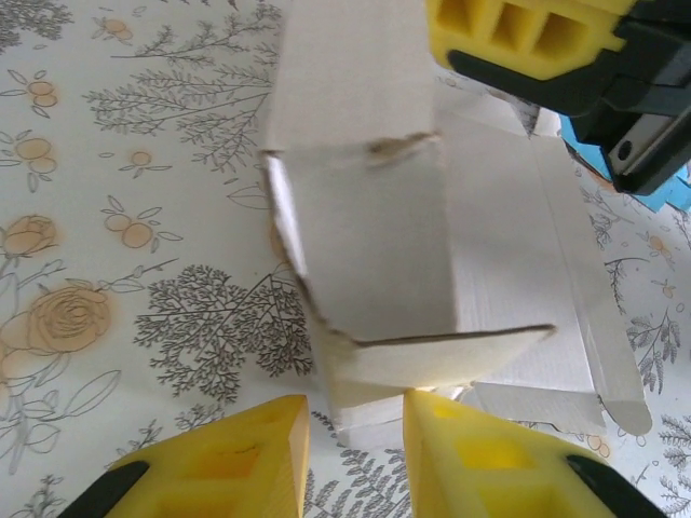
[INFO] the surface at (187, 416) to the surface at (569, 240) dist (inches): 9.7
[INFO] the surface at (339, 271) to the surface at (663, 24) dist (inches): 3.5
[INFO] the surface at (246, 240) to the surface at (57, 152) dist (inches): 3.6
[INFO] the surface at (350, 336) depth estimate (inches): 3.0
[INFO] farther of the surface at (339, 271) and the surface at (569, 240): surface at (569, 240)
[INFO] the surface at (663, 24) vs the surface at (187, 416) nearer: surface at (663, 24)
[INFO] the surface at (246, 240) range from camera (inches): 7.8
